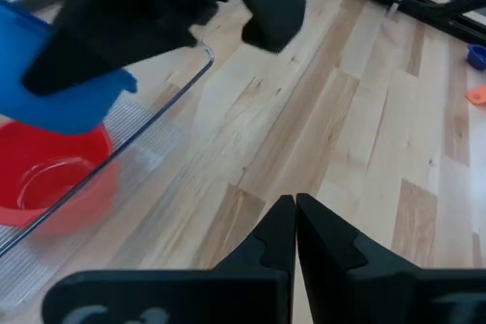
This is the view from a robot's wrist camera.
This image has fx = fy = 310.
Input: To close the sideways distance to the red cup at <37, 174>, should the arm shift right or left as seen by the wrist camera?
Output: Left.
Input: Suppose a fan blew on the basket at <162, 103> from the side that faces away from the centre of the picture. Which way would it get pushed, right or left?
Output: Right.
